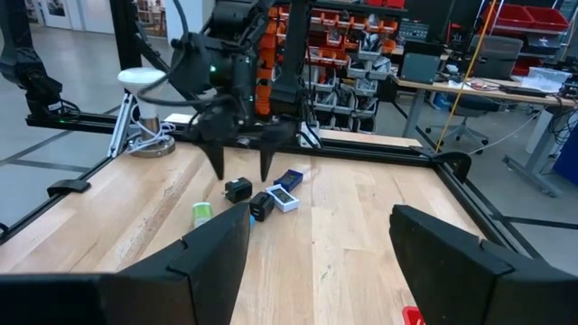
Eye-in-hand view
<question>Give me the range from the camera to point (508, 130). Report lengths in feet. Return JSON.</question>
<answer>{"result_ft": 11.6}</answer>
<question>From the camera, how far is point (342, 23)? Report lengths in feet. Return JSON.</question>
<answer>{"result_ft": 6.7}</answer>
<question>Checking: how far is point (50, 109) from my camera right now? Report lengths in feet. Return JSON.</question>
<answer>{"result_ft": 2.3}</answer>
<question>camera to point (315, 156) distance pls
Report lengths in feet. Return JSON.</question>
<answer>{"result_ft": 2.4}</answer>
